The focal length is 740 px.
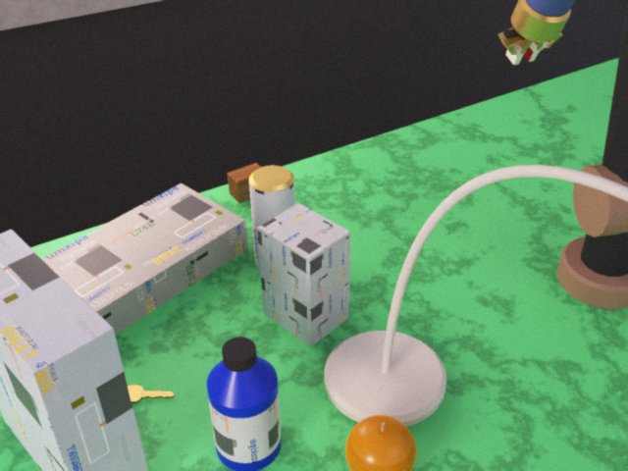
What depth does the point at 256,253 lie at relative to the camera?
0.922 metres

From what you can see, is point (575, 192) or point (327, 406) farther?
point (575, 192)

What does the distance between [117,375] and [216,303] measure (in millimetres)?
309

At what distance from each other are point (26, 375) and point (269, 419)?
0.731 feet

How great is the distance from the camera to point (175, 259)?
0.883 m

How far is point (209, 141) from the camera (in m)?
2.876

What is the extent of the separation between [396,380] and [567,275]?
10.53 inches

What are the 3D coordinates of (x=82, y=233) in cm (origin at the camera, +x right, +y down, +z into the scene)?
(-31.3, -0.3, 100.4)

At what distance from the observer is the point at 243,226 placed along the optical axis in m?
0.946

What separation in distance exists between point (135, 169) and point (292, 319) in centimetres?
202.2

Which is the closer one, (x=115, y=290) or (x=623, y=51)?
(x=623, y=51)

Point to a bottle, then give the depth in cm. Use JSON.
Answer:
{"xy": [244, 407], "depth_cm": 64.9}

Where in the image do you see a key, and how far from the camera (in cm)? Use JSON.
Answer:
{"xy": [142, 393], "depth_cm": 77.9}

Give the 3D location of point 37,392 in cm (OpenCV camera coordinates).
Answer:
(-20.3, 11.6, 54.6)

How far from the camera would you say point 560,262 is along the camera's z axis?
35.67 inches

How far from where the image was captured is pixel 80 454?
59.9 centimetres

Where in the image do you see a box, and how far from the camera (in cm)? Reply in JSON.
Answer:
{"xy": [304, 273], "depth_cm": 77.3}

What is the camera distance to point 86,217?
2.491m

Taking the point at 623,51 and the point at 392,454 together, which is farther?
the point at 623,51

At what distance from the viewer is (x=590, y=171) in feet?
2.704
